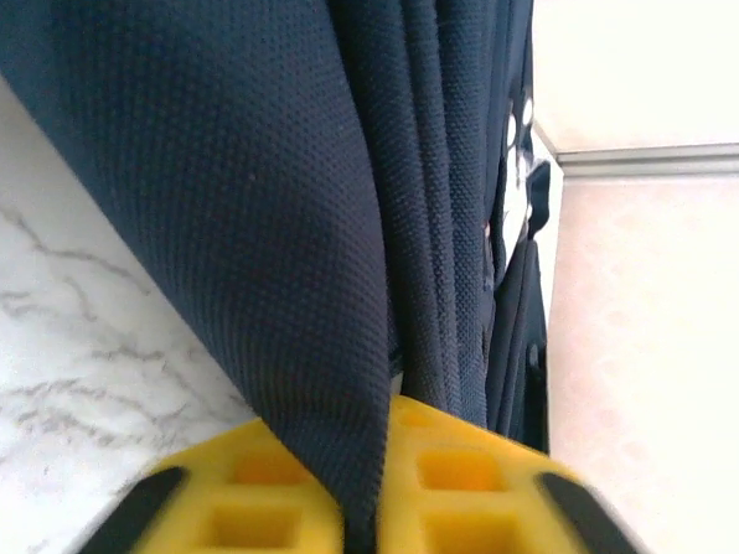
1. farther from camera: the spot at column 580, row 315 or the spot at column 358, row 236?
the spot at column 580, row 315
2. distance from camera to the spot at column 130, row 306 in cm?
approximately 14.9 centimetres
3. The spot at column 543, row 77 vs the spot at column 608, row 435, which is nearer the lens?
the spot at column 543, row 77
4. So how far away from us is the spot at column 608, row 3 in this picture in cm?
approximately 34.3 centimetres
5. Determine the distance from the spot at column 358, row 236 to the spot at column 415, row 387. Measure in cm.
approximately 4.2 centimetres
